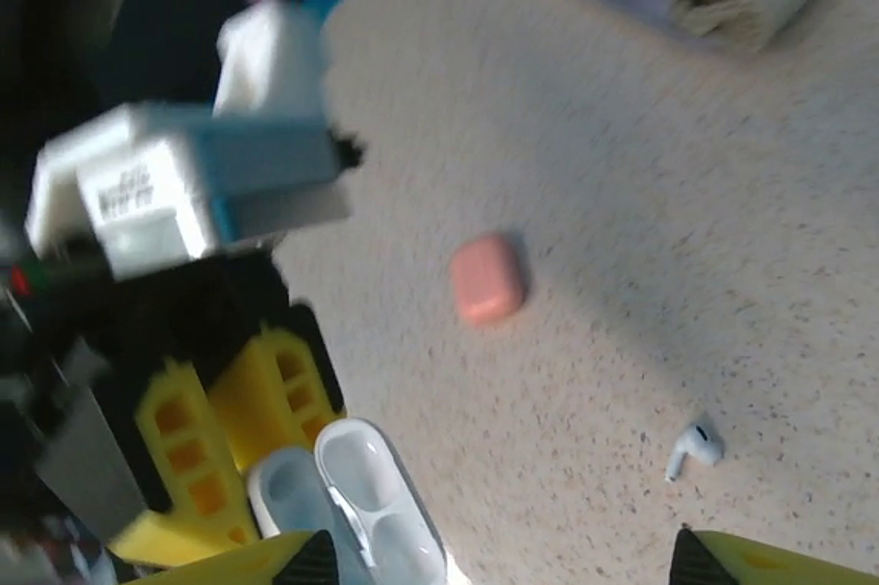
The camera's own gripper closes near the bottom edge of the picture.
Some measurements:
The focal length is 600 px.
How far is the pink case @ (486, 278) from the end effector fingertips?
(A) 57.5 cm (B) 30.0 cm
B
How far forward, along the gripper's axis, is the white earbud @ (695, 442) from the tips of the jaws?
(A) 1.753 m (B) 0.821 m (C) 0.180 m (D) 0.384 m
C
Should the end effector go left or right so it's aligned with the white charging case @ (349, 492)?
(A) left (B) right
A
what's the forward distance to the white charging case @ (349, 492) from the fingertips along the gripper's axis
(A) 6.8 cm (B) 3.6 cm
A
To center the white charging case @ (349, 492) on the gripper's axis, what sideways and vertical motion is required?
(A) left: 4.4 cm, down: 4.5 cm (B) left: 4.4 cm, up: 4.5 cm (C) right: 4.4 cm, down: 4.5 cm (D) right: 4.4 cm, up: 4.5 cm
A
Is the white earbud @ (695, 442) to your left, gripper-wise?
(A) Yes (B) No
B
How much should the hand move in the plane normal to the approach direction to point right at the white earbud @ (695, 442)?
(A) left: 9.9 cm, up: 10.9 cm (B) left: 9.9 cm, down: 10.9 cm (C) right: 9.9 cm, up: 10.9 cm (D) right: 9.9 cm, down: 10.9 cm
D
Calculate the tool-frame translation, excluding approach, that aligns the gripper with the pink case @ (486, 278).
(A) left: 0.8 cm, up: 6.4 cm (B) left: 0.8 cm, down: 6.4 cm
B
